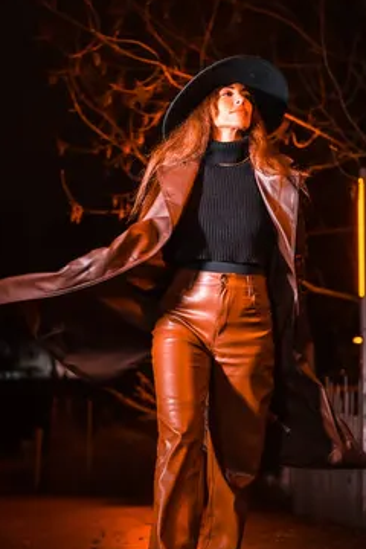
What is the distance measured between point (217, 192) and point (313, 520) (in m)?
4.94

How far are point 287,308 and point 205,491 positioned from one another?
32.9 inches

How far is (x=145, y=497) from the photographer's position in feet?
43.2

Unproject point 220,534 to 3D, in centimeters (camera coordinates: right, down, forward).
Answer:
(15, 105, 552)

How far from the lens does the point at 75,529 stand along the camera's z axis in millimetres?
9454

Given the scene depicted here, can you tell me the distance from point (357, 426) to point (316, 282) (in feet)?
22.6

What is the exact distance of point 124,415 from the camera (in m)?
32.1

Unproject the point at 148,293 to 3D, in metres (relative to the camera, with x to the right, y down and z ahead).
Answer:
(-0.14, 0.08, 5.73)

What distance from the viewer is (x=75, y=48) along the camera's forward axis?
13210mm

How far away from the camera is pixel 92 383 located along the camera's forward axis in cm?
608

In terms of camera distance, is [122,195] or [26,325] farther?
[122,195]

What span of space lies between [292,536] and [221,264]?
3.73 meters

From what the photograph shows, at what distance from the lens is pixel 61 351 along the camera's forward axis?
5900 millimetres

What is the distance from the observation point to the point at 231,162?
569 cm

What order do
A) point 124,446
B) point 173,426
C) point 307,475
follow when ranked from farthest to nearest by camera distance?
1. point 124,446
2. point 307,475
3. point 173,426

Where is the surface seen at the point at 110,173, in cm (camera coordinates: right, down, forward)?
(-75, -105, 1420)

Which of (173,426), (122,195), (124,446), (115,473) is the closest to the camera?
(173,426)

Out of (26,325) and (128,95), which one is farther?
(128,95)

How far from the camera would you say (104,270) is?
540 centimetres

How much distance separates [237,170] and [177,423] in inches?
43.2

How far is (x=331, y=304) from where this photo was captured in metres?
17.3

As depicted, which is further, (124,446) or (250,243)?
(124,446)

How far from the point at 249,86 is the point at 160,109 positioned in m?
7.53
